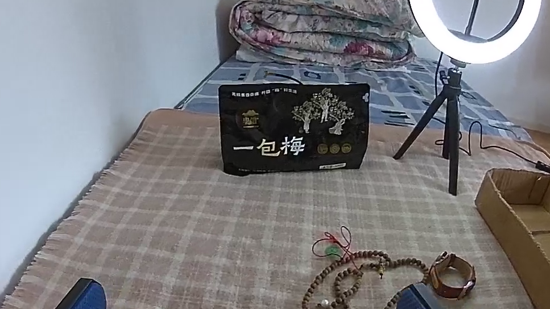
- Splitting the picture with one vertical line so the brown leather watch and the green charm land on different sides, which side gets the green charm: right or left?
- left
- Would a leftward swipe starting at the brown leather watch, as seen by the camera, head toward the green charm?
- yes
